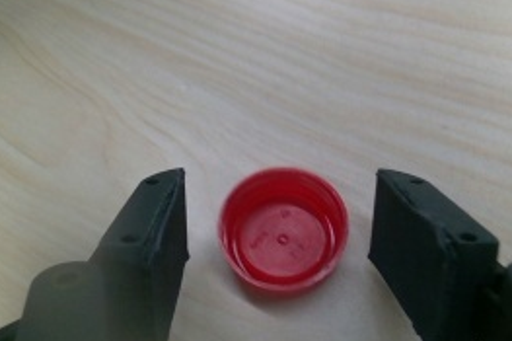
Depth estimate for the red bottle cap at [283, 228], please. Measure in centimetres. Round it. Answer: 10 cm
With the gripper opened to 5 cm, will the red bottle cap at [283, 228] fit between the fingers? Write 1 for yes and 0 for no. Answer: 1
